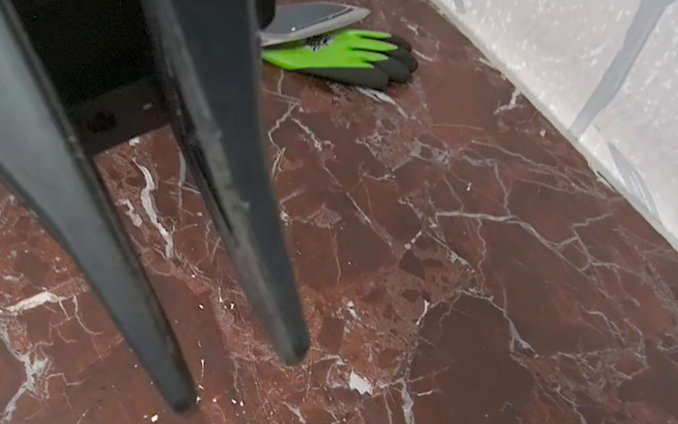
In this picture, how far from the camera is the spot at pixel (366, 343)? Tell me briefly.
The distance from the camera to the spot at pixel (366, 343) is 44.2 centimetres.
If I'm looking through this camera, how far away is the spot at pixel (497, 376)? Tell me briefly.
In this image, the depth of the spot at pixel (497, 376) is roughly 44.7 centimetres.
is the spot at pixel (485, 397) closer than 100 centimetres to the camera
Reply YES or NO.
YES.
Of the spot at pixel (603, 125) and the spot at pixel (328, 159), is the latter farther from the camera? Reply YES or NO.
NO.
